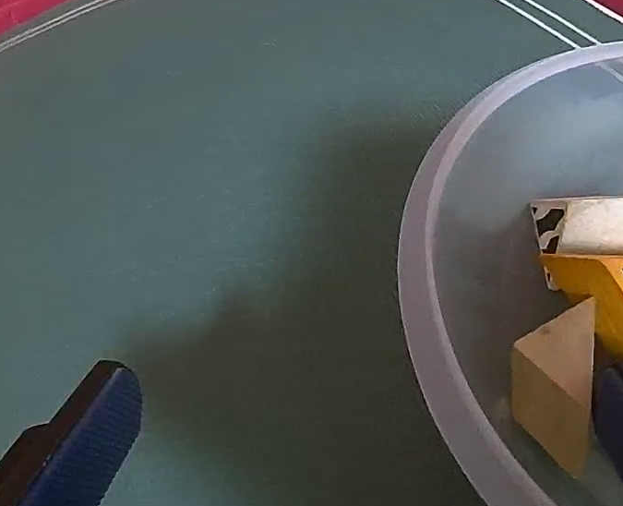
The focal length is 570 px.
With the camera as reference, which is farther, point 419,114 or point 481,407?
point 419,114

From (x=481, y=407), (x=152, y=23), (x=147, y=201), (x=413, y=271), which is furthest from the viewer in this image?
(x=152, y=23)

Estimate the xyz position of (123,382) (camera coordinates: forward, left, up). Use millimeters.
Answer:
(112, 39, -27)

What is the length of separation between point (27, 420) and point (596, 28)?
0.327 meters

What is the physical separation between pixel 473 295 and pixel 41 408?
0.481ft

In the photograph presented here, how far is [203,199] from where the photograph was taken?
22.9 cm

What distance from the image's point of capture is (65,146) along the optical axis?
27.4 cm

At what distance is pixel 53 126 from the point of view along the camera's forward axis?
0.291m

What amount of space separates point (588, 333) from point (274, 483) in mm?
92

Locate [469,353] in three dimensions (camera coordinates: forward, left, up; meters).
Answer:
(0.135, -0.038, -0.025)

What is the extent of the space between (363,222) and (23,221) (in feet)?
0.517

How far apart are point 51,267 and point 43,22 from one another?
0.291m

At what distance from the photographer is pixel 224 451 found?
0.159 meters

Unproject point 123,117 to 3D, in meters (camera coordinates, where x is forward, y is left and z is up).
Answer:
(0.281, 0.100, 0.068)

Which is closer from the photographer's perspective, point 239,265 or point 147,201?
point 239,265

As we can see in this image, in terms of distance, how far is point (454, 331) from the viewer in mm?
135

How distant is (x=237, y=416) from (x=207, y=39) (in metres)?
0.240

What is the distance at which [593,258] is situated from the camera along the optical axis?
125mm

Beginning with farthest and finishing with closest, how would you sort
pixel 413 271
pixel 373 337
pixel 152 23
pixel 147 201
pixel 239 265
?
1. pixel 152 23
2. pixel 147 201
3. pixel 239 265
4. pixel 373 337
5. pixel 413 271

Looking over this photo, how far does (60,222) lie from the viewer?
23.6cm

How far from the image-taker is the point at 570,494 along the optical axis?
125 millimetres

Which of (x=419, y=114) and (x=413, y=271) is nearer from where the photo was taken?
(x=413, y=271)

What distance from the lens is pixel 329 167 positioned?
0.228 m
